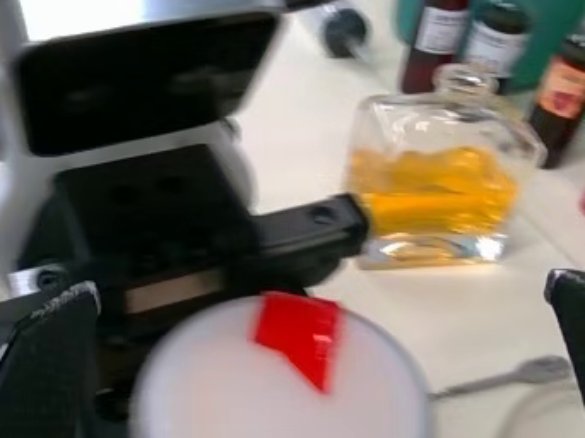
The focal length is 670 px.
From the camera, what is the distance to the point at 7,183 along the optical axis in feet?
0.432

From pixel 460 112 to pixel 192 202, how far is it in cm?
25.8

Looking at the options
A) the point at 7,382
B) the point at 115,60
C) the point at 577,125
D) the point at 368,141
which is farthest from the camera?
the point at 577,125

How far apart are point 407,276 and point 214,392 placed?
31.6cm

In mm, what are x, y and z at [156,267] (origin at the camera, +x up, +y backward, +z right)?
(-9, -121, -25)

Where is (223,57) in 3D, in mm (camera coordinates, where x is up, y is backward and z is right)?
(25, -106, -11)

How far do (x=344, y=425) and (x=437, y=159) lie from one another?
0.958 ft

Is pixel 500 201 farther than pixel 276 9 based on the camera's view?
Yes

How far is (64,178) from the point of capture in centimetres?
12.7

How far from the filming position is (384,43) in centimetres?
61.0

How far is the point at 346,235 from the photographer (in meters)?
0.146

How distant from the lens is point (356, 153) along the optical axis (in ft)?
1.255

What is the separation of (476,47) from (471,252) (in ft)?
0.584

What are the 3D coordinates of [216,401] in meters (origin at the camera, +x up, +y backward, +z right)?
(-0.024, -0.089, -0.010)

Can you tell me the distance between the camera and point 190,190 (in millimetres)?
134

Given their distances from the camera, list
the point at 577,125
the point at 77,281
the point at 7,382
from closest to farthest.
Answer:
the point at 7,382 < the point at 77,281 < the point at 577,125

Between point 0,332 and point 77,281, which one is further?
point 77,281

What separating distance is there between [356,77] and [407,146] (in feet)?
0.695

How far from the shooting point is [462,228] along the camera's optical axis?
387 mm

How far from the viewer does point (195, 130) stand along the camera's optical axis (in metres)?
0.135

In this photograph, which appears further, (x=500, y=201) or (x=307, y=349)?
(x=500, y=201)

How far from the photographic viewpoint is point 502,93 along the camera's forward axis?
522 mm

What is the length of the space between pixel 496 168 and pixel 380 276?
88 mm
